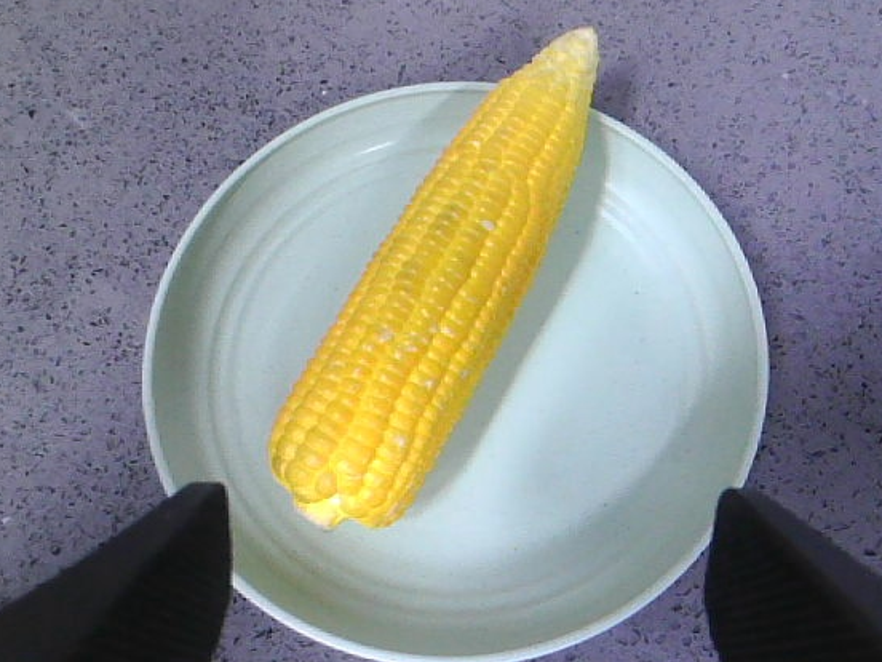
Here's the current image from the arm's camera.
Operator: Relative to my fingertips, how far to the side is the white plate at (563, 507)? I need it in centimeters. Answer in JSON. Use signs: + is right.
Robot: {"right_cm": 3.0}
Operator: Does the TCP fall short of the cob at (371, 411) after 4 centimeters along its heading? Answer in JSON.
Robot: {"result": true}
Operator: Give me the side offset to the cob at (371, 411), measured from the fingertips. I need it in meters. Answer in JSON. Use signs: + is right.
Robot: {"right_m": -0.027}
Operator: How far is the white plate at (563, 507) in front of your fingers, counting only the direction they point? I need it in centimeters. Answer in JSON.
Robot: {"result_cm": 11.4}
